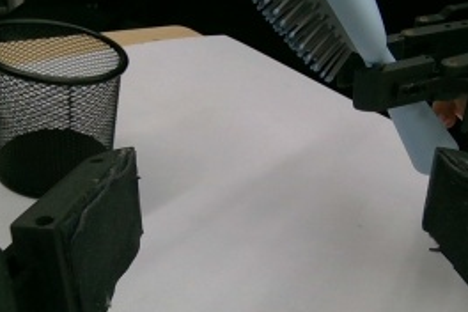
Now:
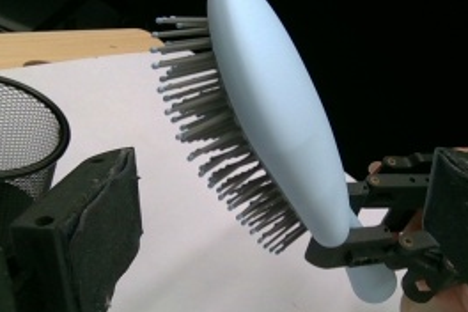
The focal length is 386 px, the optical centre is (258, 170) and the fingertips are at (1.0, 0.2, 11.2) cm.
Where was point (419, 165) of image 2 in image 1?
[451, 15]
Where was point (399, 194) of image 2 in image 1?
[437, 45]
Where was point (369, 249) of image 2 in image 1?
[414, 75]
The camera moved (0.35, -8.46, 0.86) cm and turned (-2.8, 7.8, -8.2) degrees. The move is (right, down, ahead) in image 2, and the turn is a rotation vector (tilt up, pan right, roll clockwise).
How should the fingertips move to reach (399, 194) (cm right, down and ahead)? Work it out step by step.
Match in image 1: (437, 45)
Lens distortion: small
With the camera's turn undone = (437, 45) rotated by (2.8, -7.8, 8.2) degrees = (395, 54)
Disparity in y = 54 − 194 = -140 px
Pixels from centre = 54 − 170 = -116 px
Depth = (focal length × move down − pixels from centre × move ahead) / disparity = (386 × (-8.46) − (-116) × 0.86) / (-140) = (-3265.56 − (-99.76)) / (-140) = -3165.8 / (-140) = 22.6 cm
Right of the camera = (x − centre x) × depth / focal length = (399 − 258) × 22.6 / 386 = 8.3 cm
Down from the camera = (y − centre y) × depth / focal length = (194 − 170) × 22.6 / 386 = 1.4 cm
Offset = (right, down, depth) − fingertips = (8.3, 1.4, 22.6) − (1.0, 0.2, 11.2) = (7.3, 1.2, 11.4) cm
Between the fingers? no
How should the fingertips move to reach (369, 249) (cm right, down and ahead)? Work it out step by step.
Match in image 1: (414, 75)
Lens distortion: small
With the camera's turn undone = (414, 75) rotated by (2.8, -7.8, 8.2) degrees = (370, 79)
Disparity in y = 79 − 249 = -170 px
Pixels from centre = 79 − 170 = -91 px
Depth = (focal length × move down − pixels from centre × move ahead) / disparity = (386 × (-8.46) − (-91) × 0.86) / (-170) = (-3265.56 − (-78.26)) / (-170) = -3187.3 / (-170) = 18.7 cm
Right of the camera = (x − centre x) × depth / focal length = (369 − 258) × 18.7 / 386 = 5.4 cm
Down from the camera = (y − centre y) × depth / focal length = (249 − 170) × 18.7 / 386 = 3.8 cm
Offset = (right, down, depth) − fingertips = (5.4, 3.8, 18.7) − (1.0, 0.2, 11.2) = (4.4, 3.6, 7.5) cm
Between the fingers? no
